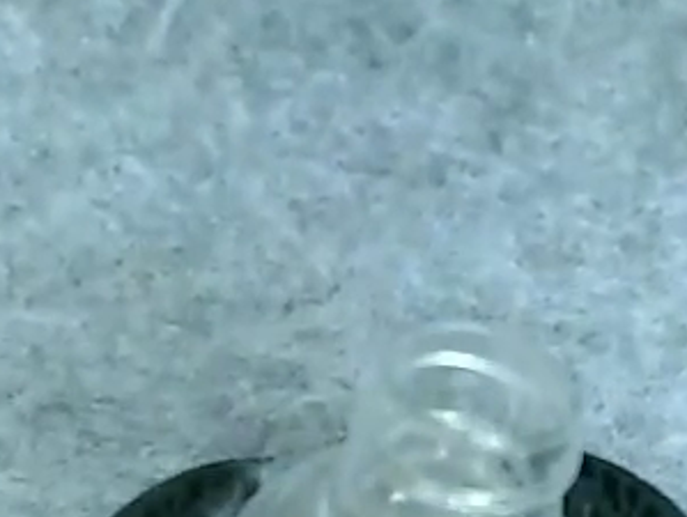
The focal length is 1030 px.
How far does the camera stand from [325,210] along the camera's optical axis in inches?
5.28

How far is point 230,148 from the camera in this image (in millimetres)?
132

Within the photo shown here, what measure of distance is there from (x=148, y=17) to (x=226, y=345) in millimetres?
46

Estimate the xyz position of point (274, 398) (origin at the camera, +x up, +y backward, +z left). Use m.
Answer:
(-0.020, -0.149, 0.010)

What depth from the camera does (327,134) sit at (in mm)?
129

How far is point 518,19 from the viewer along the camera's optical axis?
0.391 feet

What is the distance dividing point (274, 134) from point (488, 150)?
27 millimetres

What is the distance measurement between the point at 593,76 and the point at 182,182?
0.176 ft

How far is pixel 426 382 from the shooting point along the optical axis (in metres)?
0.135

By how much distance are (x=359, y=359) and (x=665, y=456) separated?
0.046 m

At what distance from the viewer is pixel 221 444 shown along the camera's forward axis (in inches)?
6.08

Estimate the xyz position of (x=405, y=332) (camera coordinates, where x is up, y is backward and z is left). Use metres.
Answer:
(-0.010, -0.140, -0.008)

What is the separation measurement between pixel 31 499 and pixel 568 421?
0.275 feet

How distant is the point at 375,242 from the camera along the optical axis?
135mm

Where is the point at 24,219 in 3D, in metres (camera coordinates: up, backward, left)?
(0.005, -0.142, 0.042)

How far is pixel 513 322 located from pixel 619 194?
2.3cm

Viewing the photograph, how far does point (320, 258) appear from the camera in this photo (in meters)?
0.138

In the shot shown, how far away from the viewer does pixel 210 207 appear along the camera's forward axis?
137 millimetres
